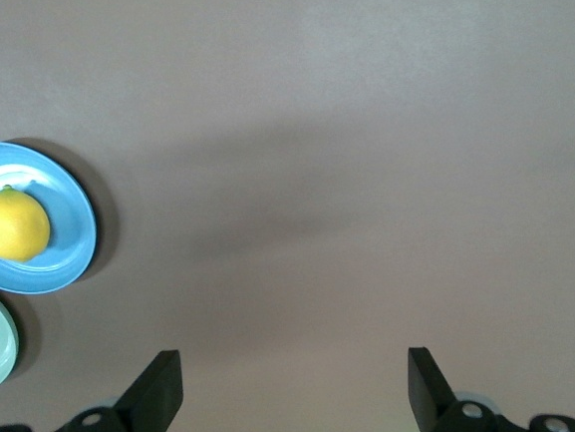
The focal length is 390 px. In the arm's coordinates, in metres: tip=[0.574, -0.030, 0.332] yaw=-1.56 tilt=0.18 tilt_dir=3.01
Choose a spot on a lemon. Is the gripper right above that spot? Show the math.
Lemon: pixel (25, 228)
Going straight down, the gripper lands at: (316, 184)
Offset right in the image ≈ -0.339 m
Offset up in the image ≈ -0.040 m
Image right, in the arm's axes = (cos(yaw), sin(yaw)) = (cos(-1.56), sin(-1.56)) = (0.011, -1.000)
Image up, in the arm's axes = (-sin(yaw), cos(yaw)) = (1.000, 0.011)
Move = offset right · image right + offset up · image up = -0.339 · (0.011, -1.000) + (-0.040) · (1.000, 0.011) = (-0.044, 0.339) m
Target = tip + move = (0.574, -0.030) + (-0.044, 0.339) = (0.530, 0.309) m
Length of the move = √((-0.044)² + 0.339²) = 0.342 m
Lined up (within 0.02 m)? 0.342 ≥ 0.02, so no
